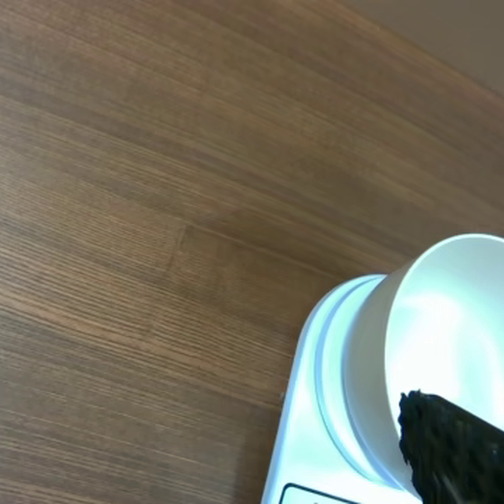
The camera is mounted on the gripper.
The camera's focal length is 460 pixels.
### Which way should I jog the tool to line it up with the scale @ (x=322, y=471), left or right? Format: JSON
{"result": "right"}

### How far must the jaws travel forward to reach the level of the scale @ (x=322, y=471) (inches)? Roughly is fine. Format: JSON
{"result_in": 5}

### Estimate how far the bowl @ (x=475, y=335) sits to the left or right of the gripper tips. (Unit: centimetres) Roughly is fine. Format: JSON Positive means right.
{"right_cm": 20}

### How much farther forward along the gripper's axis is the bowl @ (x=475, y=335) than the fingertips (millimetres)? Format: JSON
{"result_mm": 194}

